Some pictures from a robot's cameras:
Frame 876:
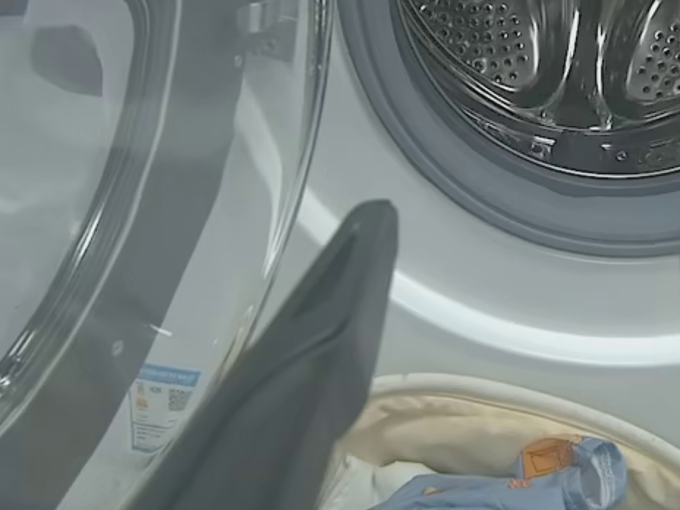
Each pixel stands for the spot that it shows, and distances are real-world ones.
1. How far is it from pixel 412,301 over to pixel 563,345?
101mm.
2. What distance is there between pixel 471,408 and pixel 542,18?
377mm.
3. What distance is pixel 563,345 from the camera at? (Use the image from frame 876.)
456mm.
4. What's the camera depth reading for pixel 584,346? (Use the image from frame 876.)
454mm.
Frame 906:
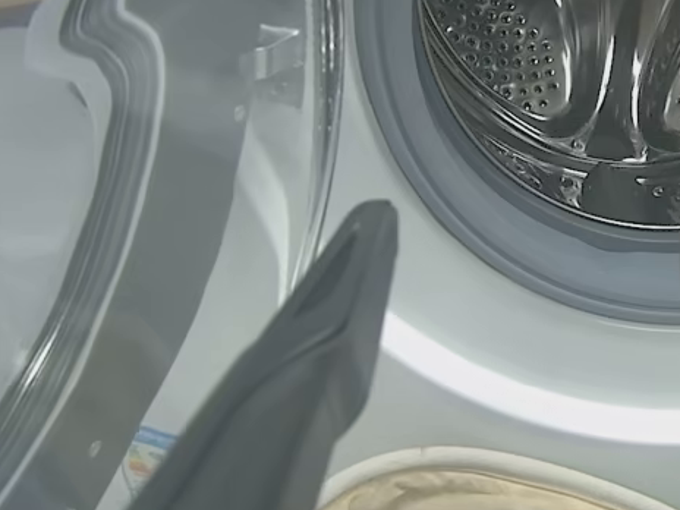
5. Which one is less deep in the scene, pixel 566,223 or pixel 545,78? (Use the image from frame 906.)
Pixel 566,223.
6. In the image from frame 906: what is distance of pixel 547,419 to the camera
412mm.
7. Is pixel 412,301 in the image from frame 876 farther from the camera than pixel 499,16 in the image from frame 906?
No.
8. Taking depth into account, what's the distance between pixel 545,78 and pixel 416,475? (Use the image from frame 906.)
369mm.
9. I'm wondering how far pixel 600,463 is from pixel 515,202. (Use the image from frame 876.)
169mm.
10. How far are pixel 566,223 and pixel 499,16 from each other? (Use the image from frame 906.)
292mm.
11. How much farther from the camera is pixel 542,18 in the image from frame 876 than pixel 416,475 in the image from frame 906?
215mm.
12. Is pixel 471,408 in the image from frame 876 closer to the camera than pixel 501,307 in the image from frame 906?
No.
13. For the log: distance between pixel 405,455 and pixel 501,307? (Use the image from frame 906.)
98mm.
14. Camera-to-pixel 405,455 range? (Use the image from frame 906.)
423mm.
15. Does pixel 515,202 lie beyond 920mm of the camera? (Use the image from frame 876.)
No.
